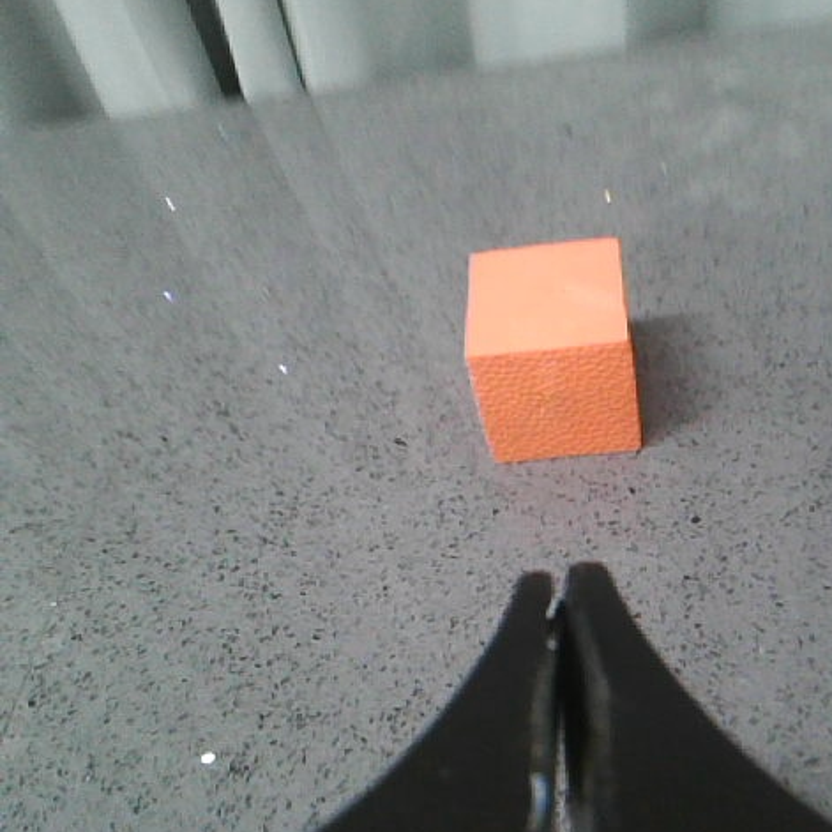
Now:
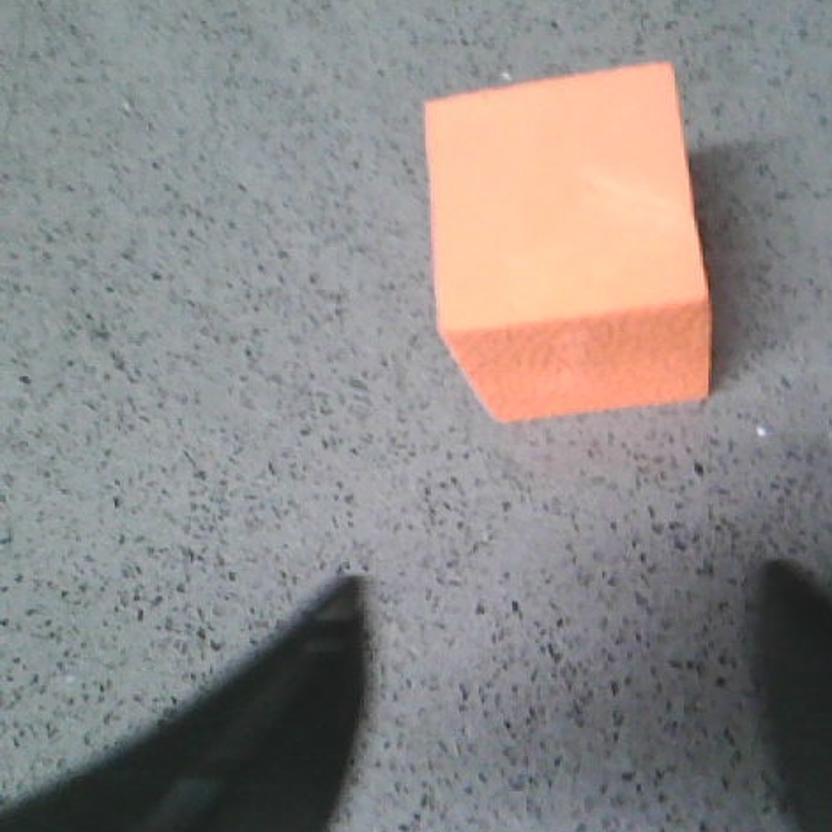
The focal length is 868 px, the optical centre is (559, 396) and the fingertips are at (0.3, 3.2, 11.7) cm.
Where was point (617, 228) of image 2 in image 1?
[578, 308]
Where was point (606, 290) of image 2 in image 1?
[568, 336]
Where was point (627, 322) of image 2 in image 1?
[581, 357]
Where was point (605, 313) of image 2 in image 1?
[566, 348]
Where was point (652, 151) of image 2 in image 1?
[603, 274]
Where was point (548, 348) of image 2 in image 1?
[531, 379]
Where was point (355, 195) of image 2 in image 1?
[414, 339]
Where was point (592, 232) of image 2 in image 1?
[563, 309]
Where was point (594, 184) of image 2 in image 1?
[566, 288]
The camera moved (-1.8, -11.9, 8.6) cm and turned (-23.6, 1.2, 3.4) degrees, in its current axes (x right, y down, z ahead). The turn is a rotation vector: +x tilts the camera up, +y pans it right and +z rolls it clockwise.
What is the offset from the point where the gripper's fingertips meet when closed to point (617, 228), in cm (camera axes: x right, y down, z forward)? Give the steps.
In image 1: (578, 308)
Lens distortion: small
With the camera's turn undone = (578, 308) rotated by (23.6, -1.2, -3.4) degrees = (543, -93)
Shift in y = -93 - 228 = -321 px
Pixels from centre = -93 - 396 = -489 px
Depth = (focal length * move down - pixels from centre * move ahead) / shift = (868 * (-11.9) - (-489) * 8.6) / (-321) = (-10329.2 - (-4205.4)) / (-321) = -6123.8 / (-321) = 19.1 cm
Right of the camera = (x - centre x) * depth / focal length = (617 - 559) * 19.1 / 868 = 1.3 cm
Down from the camera = (y - centre y) * depth / focal length = (228 - 396) * 19.1 / 868 = -3.7 cm
From the fingertips = (right, down, depth) - fingertips = (1.3, -3.7, 19.1) - (0.3, 3.2, 11.7) = (1.0, -6.9, 7.4) cm
Between the fingers? no
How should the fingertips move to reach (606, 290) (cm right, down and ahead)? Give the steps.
In image 1: (568, 336)
Lens distortion: small
With the camera's turn undone = (568, 336) rotated by (23.6, -1.2, -3.4) degrees = (534, -57)
Shift in y = -57 - 290 = -347 px
Pixels from centre = -57 - 396 = -453 px
Depth = (focal length * move down - pixels from centre * move ahead) / shift = (868 * (-11.9) - (-453) * 8.6) / (-347) = (-10329.2 - (-3895.8)) / (-347) = -6433.4 / (-347) = 18.5 cm
Right of the camera = (x - centre x) * depth / focal length = (606 - 559) * 18.5 / 868 = 1.0 cm
Down from the camera = (y - centre y) * depth / focal length = (290 - 396) * 18.5 / 868 = -2.3 cm
From the fingertips = (right, down, depth) - fingertips = (1.0, -2.3, 18.5) - (0.3, 3.2, 11.7) = (0.7, -5.5, 6.8) cm
Between the fingers? no
